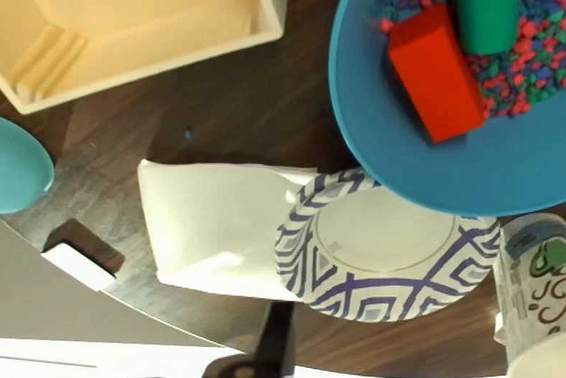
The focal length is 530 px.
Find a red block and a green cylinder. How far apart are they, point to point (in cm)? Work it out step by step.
Red block: pixel (437, 76), depth ≈ 27.1 cm
Green cylinder: pixel (489, 24), depth ≈ 26.4 cm
Difference in the image plane ≈ 3.4 cm
Depth difference = 27.1 - 26.4 = 0.7 cm
Distance = √(difference in the image plane² + depth difference²) = √(3.4² + 0.7²) = 3.5 cm
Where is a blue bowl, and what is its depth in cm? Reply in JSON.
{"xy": [563, 166], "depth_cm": 29.6}
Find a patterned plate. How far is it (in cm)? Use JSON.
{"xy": [387, 288], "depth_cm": 41.0}
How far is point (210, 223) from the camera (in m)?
0.376
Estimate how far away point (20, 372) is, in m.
0.935
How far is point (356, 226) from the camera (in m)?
0.384
